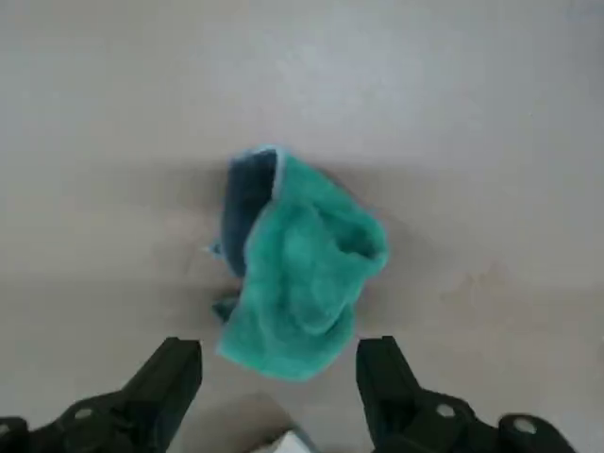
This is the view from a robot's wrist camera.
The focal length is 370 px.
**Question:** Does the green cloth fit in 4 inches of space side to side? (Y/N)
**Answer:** Y

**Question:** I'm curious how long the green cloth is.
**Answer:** 4.8 inches

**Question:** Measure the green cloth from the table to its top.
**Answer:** 1.8 inches

